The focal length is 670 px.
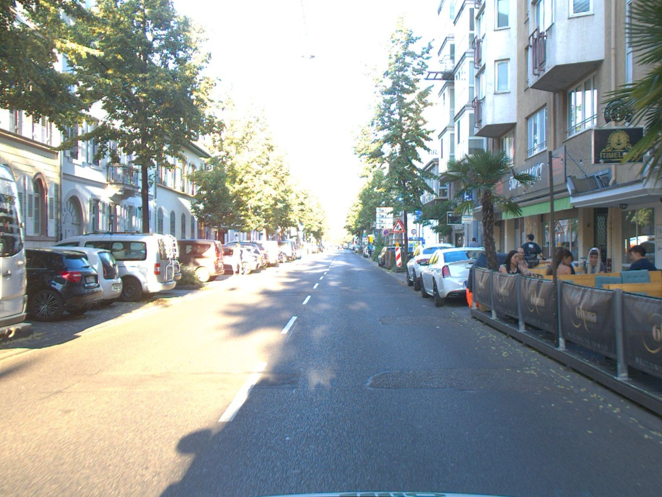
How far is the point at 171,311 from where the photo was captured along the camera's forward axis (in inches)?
662

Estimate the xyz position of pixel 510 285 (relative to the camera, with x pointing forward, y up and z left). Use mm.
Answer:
(11230, -608, -3051)

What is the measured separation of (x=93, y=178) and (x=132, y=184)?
19.8ft

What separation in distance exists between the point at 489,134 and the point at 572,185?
1440cm

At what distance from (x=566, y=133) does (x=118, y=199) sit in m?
23.7

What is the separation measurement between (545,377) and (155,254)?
13.5 m

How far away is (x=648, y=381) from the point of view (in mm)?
6593

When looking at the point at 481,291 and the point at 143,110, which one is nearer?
the point at 481,291

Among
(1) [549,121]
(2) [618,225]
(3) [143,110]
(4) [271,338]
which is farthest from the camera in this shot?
(3) [143,110]

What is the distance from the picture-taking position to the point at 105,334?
1231cm

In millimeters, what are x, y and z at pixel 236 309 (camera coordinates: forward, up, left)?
(16836, -1442, 2366)

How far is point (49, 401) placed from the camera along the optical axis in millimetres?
6874

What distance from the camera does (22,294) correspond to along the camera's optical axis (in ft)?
32.2

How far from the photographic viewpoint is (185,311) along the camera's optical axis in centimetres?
1672

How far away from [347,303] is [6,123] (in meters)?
14.6

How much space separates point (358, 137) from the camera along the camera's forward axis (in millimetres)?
41601

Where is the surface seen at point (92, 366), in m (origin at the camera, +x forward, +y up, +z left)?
(8.90, -1.48, 3.12)

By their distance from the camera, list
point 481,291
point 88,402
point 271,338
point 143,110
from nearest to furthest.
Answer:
point 88,402, point 271,338, point 481,291, point 143,110

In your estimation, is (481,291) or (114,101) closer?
(481,291)

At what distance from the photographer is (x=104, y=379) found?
813 cm

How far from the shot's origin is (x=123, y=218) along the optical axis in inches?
1453

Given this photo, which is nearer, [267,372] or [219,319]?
[267,372]

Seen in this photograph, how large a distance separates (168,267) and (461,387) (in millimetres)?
13504
